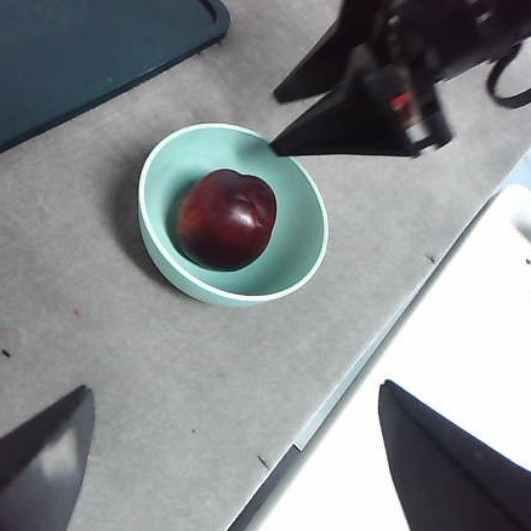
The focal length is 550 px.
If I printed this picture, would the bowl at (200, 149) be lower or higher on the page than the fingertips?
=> higher
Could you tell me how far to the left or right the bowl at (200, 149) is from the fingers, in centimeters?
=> left by 2.6 centimeters
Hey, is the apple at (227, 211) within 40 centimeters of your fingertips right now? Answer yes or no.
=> yes
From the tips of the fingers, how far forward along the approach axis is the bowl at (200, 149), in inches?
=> 10.3 inches
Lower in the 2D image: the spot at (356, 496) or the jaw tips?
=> the spot at (356, 496)
